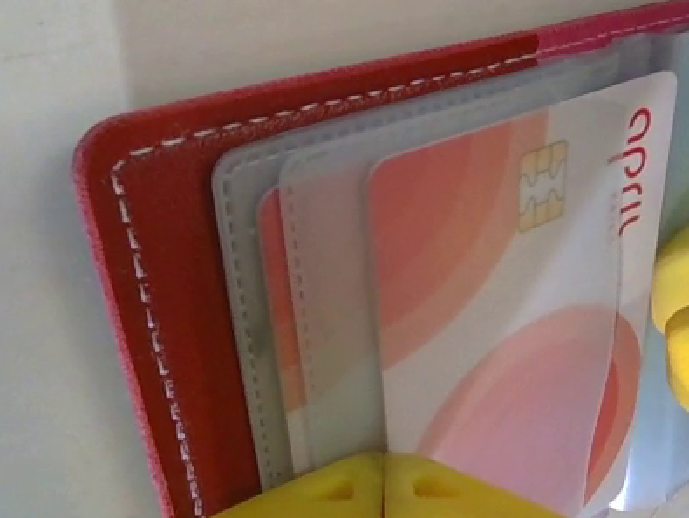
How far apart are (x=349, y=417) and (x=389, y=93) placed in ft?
0.14

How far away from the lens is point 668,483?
137mm

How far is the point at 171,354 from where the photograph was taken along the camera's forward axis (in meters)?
0.07

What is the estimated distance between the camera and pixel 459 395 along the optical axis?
9.8 cm

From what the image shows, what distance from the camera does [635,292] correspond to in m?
0.11

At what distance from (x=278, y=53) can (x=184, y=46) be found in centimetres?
1.0

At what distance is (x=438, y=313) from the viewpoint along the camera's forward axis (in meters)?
0.09

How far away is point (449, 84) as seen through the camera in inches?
3.27

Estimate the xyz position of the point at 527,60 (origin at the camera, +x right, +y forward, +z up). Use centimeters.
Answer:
(2.4, 8.9, 2.6)

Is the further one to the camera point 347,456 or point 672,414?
point 672,414

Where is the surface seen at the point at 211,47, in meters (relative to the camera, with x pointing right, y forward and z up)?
(-0.013, 0.069, 0.021)

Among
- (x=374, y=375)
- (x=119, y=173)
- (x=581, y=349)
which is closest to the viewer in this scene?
(x=119, y=173)

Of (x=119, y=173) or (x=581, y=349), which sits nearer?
(x=119, y=173)

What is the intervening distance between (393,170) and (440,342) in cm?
2.7

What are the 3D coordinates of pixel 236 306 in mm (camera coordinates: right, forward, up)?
(-12, 75, -5)

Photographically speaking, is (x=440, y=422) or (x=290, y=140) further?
(x=440, y=422)

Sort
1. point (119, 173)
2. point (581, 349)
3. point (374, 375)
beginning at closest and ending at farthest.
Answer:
1. point (119, 173)
2. point (374, 375)
3. point (581, 349)

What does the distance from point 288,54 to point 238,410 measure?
0.134 ft

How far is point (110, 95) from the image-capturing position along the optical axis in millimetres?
66

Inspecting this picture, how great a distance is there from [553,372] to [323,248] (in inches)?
1.99

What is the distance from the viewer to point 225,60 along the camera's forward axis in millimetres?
70

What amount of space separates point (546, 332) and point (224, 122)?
0.06 m

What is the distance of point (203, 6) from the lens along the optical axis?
6.7 centimetres
